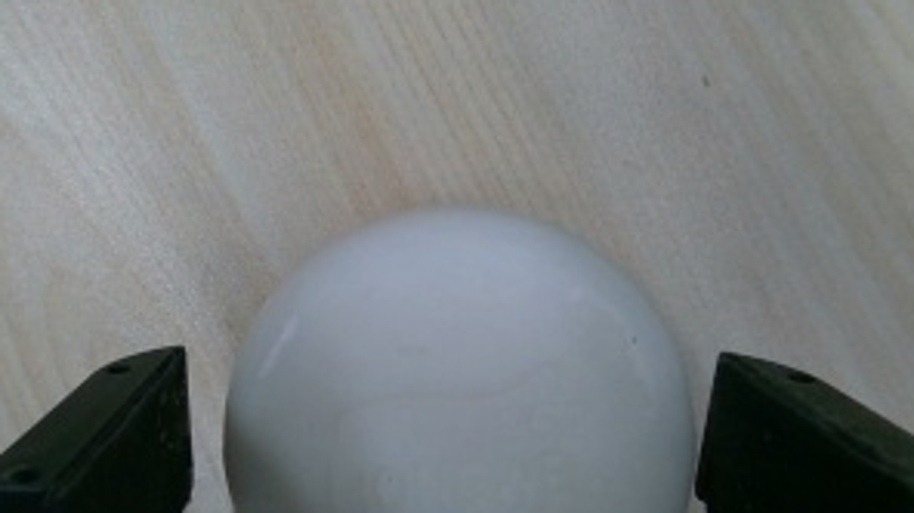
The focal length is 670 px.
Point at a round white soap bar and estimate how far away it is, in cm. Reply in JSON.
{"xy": [458, 421], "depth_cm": 8.6}
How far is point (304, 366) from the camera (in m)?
0.088
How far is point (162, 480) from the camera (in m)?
0.083
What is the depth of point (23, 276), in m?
0.124
